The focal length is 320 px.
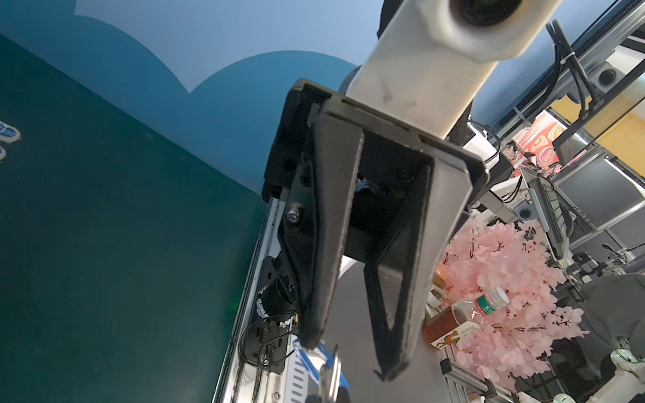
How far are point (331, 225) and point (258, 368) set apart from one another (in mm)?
406

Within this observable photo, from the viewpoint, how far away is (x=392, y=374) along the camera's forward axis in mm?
107

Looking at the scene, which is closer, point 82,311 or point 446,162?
point 446,162

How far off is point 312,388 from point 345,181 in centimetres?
45.6

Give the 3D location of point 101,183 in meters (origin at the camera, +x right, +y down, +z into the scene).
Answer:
(-0.337, -0.023, 0.487)

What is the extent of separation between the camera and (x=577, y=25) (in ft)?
1.90

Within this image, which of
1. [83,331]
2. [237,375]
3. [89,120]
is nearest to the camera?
[83,331]

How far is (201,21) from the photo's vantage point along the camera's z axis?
58.6cm

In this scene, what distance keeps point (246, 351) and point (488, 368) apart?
684 mm

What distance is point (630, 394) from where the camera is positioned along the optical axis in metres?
0.74

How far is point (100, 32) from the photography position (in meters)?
0.59

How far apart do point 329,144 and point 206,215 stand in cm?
50.0

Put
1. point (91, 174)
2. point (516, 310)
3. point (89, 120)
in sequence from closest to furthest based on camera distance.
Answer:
point (91, 174)
point (89, 120)
point (516, 310)

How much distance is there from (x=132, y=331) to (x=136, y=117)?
16.55 inches

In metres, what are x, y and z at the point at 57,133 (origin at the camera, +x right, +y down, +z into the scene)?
(-0.408, -0.097, 0.498)

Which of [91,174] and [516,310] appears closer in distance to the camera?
[91,174]

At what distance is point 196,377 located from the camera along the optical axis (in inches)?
15.51

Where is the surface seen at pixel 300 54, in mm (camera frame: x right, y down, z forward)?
(-43, -254, 618)

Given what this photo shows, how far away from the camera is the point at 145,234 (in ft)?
1.57

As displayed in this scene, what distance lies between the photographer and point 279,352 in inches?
18.63

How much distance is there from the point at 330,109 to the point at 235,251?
18.68 inches

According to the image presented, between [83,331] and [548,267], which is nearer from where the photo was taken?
[83,331]

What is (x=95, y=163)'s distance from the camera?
0.50m
